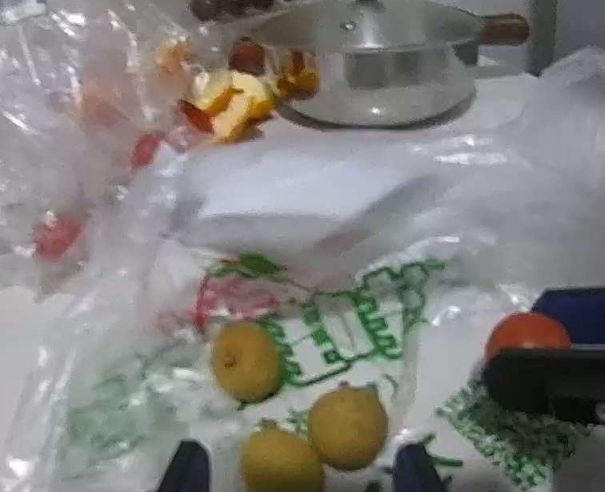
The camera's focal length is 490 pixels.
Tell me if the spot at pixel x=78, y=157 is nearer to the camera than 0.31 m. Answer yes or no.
Yes
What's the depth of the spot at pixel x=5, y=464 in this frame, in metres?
0.15
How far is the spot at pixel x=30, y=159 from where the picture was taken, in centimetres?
22
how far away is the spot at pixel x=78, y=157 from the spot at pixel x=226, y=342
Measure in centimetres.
14
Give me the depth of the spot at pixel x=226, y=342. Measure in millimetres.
164
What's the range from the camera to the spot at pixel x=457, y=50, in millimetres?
299
